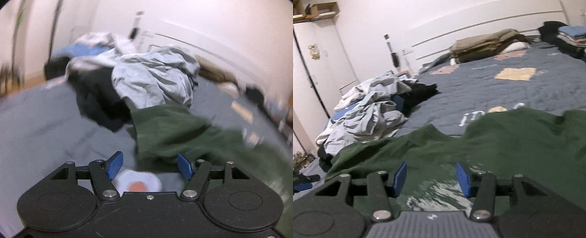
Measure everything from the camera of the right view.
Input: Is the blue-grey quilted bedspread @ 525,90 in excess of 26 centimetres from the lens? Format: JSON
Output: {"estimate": true}
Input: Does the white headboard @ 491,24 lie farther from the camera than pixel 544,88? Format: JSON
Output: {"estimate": true}
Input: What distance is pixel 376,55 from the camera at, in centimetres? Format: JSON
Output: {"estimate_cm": 206.7}
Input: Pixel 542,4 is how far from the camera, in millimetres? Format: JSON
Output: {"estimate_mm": 1132}
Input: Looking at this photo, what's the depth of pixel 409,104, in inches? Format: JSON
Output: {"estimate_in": 28.1}
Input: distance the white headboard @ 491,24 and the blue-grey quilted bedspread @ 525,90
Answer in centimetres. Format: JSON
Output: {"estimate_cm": 121.6}
